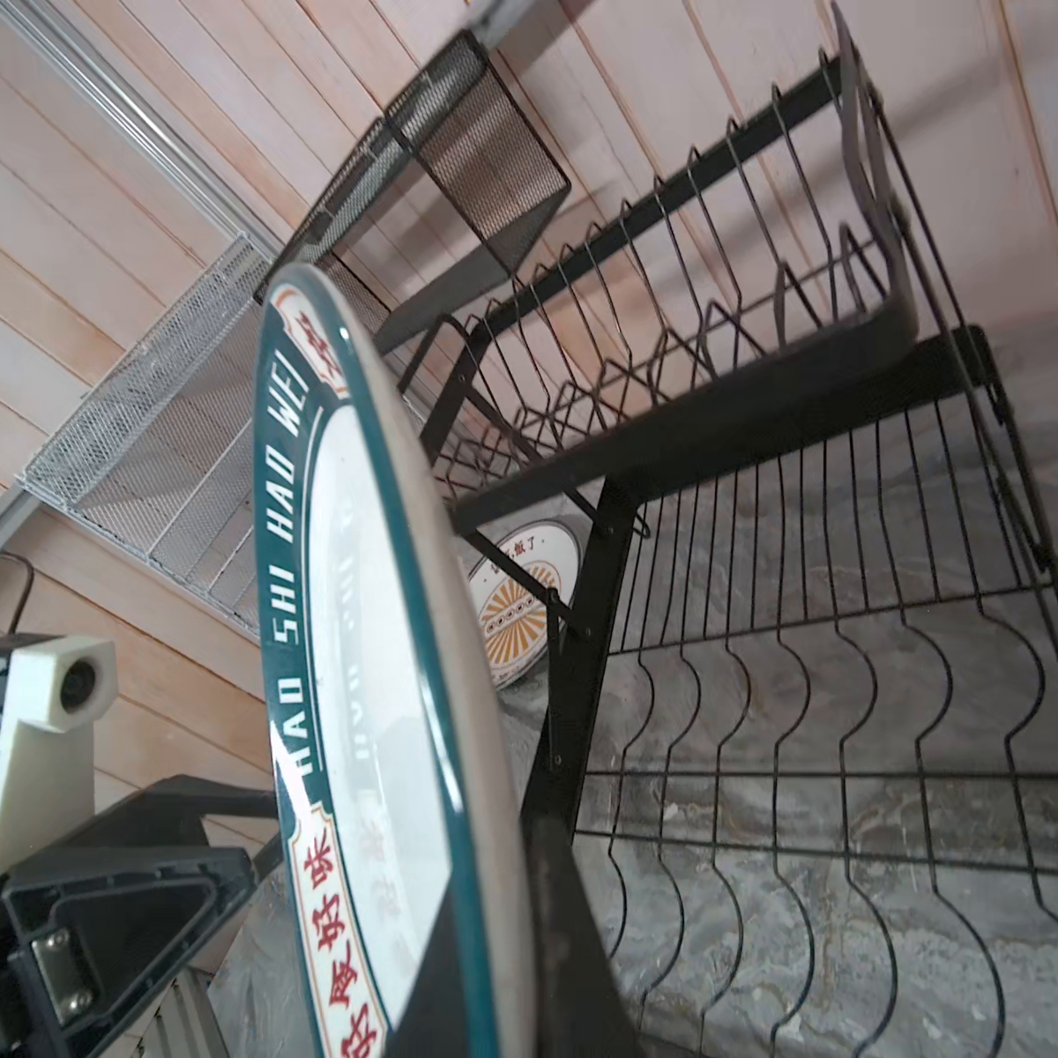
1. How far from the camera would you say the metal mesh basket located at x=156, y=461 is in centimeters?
65.1
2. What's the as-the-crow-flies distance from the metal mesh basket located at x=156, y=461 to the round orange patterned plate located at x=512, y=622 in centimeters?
42.3
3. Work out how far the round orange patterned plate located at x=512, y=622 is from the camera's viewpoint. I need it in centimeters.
62.5
